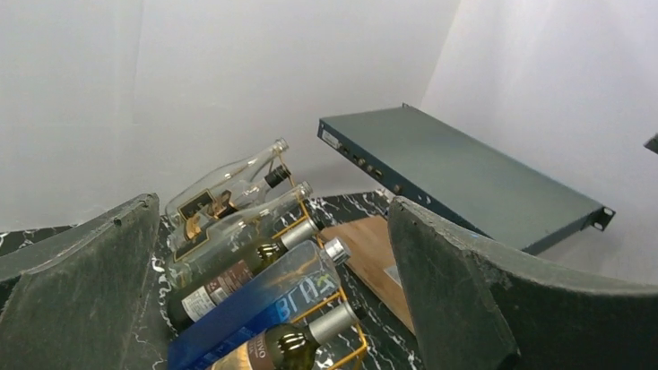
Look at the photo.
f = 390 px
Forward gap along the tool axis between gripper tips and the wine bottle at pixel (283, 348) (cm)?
approx. 3.9 centimeters
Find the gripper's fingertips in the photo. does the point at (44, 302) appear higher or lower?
lower
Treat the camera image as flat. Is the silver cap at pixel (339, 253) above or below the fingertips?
below
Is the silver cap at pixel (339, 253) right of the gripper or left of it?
right
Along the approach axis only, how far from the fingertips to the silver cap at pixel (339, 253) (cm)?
approx. 14.9 centimeters
